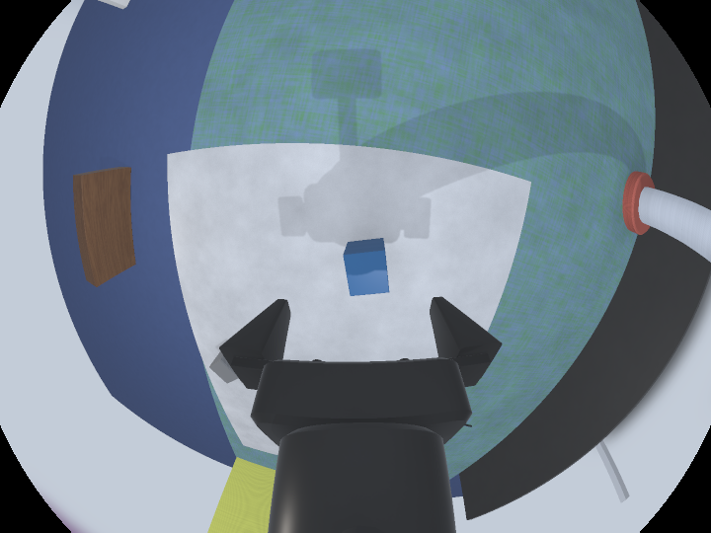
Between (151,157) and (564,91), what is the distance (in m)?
1.841

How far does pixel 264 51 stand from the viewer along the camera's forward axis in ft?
0.518

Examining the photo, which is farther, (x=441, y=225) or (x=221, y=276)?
(x=221, y=276)

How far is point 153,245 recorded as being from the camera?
127.5cm

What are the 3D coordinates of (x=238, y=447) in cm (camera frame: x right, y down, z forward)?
(-30.1, 46.6, 45.0)

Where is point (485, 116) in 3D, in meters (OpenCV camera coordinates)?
(0.119, -0.138, 0.171)

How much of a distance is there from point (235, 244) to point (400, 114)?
8.15 inches

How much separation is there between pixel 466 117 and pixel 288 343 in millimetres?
312

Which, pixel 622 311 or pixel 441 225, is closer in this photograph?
pixel 441 225

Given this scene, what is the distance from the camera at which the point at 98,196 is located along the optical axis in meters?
0.848

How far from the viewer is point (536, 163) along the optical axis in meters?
0.180

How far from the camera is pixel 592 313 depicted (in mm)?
238

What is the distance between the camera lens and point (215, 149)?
198 mm

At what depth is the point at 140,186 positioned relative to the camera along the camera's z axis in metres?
1.116

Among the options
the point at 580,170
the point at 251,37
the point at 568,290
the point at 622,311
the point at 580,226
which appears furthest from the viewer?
the point at 622,311

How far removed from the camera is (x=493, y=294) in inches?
9.33

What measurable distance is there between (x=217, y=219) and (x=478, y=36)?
1.084 feet
